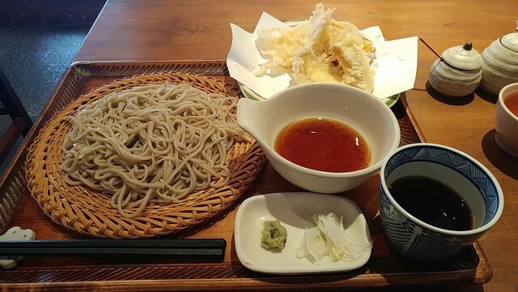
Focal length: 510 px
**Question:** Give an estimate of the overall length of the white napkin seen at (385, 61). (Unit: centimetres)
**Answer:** 21.9 centimetres.

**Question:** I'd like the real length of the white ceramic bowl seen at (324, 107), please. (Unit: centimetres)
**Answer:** 15.3 centimetres.

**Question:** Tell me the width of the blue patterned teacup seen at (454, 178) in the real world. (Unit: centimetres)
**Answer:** 9.0 centimetres.

